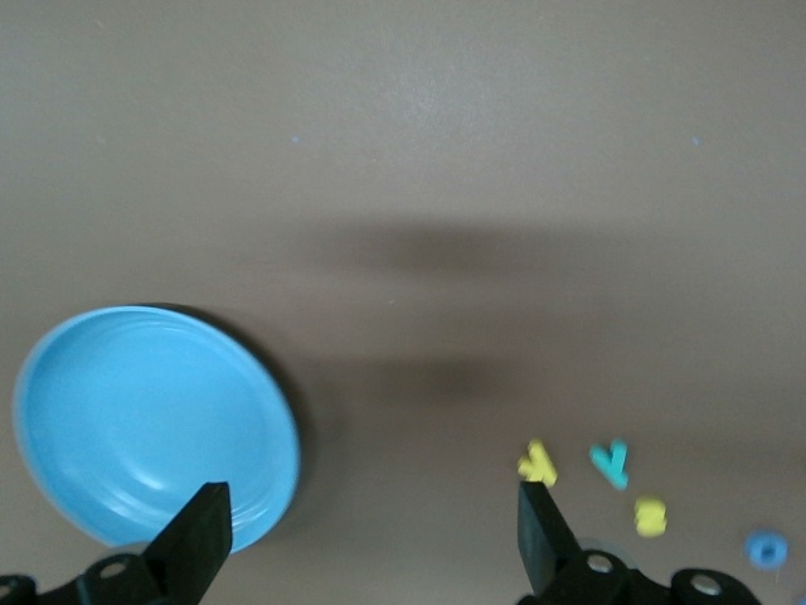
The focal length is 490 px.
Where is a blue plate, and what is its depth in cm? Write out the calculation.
Pixel: (141, 406)
Opposite edges: (15, 419), (297, 434)
Size in pixels = √((297 − 15)² + (434 − 419)²) = 282 px
Actual size ≈ 19.7 cm
Depth = focal length × actual size ÷ size in pixels = 490 × 19.7 ÷ 282 = 34.2 cm
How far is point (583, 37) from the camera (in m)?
0.273
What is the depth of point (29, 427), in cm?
33.9
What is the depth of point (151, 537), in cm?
36.5
